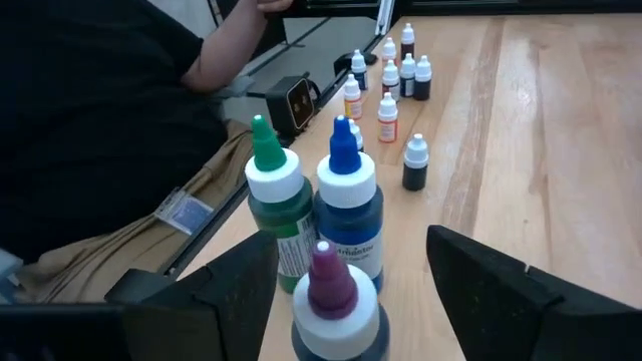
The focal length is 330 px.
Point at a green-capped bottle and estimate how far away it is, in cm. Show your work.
Position in the image: (279, 200)
Opposite edges: (251, 213), (311, 189)
Size in pixels = sqrt((311 - 251)^2 + (213 - 189)^2) = 65 px
Actual size ≈ 3.3 cm
Distance = focal length * actual size / size in pixels = 330 * 3.3 / 65 = 16.8 cm
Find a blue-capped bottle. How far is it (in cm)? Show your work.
Position in the image: (348, 197)
Opposite edges: (314, 203), (382, 203)
Size in pixels = 382 - 314 = 68 px
Actual size ≈ 3.3 cm
Distance = focal length * actual size / size in pixels = 330 * 3.3 / 68 = 16.0 cm
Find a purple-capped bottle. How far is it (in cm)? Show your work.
Position in the image: (339, 325)
Opposite edges: (293, 300), (377, 300)
Size in pixels = 377 - 293 = 84 px
Actual size ≈ 2.6 cm
Distance = focal length * actual size / size in pixels = 330 * 2.6 / 84 = 10.2 cm
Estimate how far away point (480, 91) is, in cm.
37.5
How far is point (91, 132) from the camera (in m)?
0.510
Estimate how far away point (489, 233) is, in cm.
22.6
